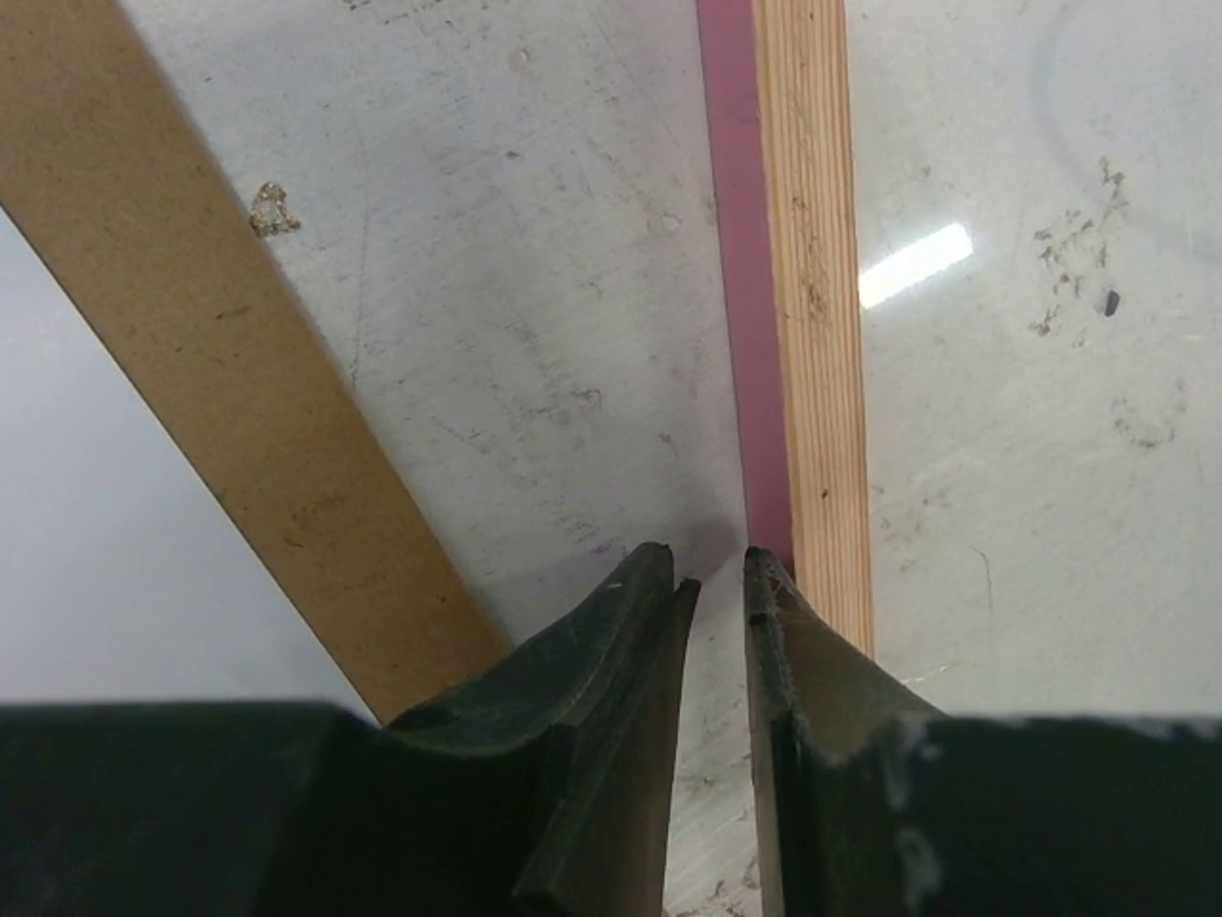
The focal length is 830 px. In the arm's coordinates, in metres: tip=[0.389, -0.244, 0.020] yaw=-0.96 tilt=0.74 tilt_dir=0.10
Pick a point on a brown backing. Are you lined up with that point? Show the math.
Brown backing: pixel (63, 119)
Going straight down, the gripper lands at: (692, 548)
Error right in the picture ≈ -0.086 m
Error up in the picture ≈ 0.070 m
Picture right, in the arm's axes = (cos(yaw), sin(yaw)) = (cos(-0.96), sin(-0.96)) = (0.574, -0.819)
Picture up, in the arm's axes = (-sin(yaw), cos(yaw)) = (0.819, 0.574)
Move = error right × picture right + error up × picture up = -0.086 × (0.574, -0.819) + 0.070 × (0.819, 0.574) = (0.008, 0.111) m
Goal = tip + move = (0.389, -0.244) + (0.008, 0.111) = (0.397, -0.133) m
Length of the move = √(0.008² + 0.111²) = 0.111 m
Lined up (within 0.02 m)? 0.111 ≥ 0.02, so no
